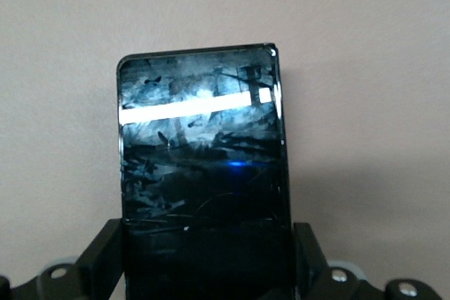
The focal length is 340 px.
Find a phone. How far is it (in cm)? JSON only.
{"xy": [203, 160], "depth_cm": 14.3}
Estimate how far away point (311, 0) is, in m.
0.193
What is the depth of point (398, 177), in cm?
18.6
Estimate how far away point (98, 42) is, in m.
0.192
